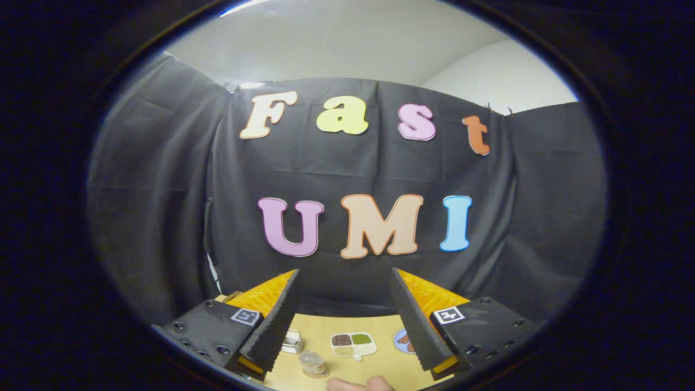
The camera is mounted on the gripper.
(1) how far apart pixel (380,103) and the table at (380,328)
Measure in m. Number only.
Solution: 1.151
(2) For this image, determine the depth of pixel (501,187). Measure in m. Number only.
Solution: 0.680
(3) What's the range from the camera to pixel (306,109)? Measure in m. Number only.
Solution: 0.747
